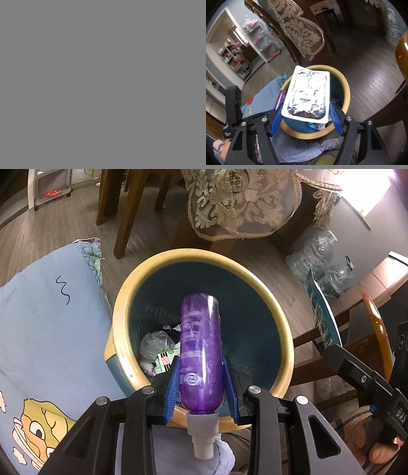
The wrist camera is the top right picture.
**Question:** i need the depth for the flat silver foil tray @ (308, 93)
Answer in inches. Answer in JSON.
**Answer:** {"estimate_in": 4.6}

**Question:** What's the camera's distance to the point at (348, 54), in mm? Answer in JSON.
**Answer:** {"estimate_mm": 637}

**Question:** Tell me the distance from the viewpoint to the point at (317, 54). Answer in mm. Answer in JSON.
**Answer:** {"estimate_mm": 309}

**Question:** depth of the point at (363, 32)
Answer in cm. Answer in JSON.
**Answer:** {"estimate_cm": 76.1}

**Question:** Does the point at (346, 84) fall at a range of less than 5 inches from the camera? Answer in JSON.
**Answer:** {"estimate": false}

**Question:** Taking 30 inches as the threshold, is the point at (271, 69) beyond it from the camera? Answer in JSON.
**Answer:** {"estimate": true}

